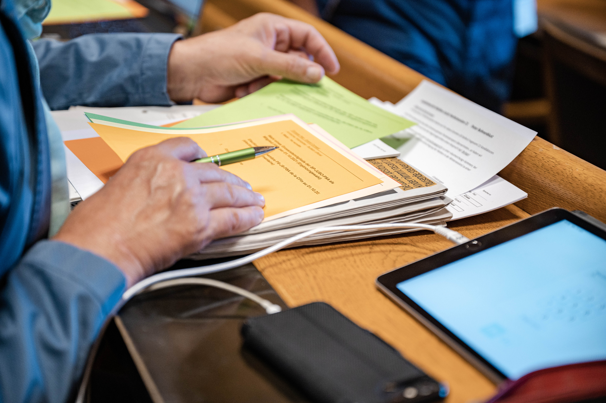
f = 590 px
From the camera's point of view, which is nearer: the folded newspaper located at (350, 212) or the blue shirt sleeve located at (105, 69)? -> The folded newspaper
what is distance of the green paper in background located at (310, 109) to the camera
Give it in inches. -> About 28.7in
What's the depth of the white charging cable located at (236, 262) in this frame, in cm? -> About 50.1cm
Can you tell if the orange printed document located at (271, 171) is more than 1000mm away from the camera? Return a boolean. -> False
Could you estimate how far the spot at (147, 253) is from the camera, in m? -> About 0.483m
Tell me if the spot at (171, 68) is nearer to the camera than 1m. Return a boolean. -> True
